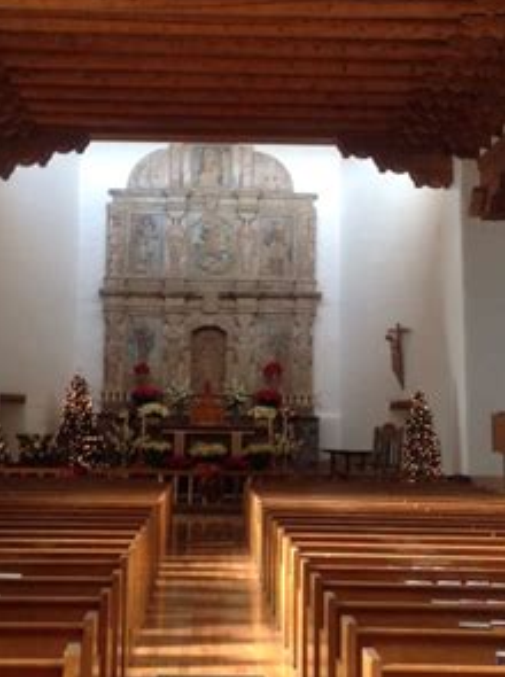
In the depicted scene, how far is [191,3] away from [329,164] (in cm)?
1362

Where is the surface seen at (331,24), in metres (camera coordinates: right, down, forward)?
(0.76, -3.01, 12.02)

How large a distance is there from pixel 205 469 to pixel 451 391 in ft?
11.9

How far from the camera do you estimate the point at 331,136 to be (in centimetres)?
1713

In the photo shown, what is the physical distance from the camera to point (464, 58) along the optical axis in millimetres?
12840

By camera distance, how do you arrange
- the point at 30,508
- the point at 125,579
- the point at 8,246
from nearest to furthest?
the point at 125,579
the point at 30,508
the point at 8,246

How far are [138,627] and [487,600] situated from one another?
3.93 metres

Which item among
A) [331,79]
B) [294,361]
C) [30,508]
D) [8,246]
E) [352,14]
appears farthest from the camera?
[294,361]

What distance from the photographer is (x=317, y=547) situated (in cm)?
718

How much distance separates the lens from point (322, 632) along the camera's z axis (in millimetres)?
5678

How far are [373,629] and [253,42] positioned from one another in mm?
9350

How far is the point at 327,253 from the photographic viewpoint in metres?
24.4

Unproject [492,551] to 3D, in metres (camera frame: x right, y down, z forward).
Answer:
(1.33, 1.18, 7.25)

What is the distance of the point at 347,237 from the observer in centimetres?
2397

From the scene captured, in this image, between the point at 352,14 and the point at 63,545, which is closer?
the point at 63,545

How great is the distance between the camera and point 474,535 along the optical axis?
26.9 feet

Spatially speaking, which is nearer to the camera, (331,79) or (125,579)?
(125,579)

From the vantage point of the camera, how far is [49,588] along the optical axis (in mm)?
5629

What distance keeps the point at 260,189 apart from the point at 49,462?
27.2 ft

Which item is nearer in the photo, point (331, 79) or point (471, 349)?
point (331, 79)

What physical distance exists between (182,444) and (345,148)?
5.25 meters

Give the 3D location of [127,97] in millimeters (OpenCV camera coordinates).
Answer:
(-1498, -2883, 15054)

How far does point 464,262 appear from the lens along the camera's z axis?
55.0 feet
